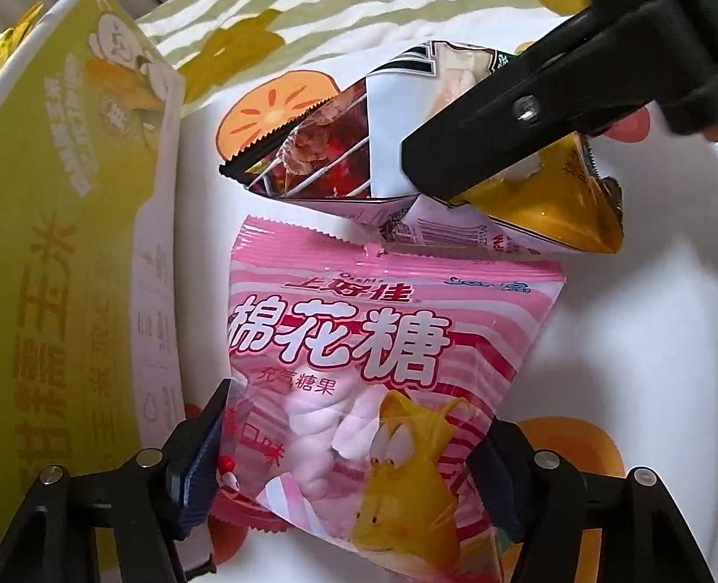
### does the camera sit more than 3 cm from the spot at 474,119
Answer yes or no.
Yes.

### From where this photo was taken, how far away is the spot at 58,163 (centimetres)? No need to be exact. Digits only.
8

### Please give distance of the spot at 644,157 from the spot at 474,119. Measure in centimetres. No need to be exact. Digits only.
15

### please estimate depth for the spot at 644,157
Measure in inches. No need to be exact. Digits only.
6

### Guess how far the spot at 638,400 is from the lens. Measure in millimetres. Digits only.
114

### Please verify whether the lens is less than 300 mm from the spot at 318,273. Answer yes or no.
Yes.

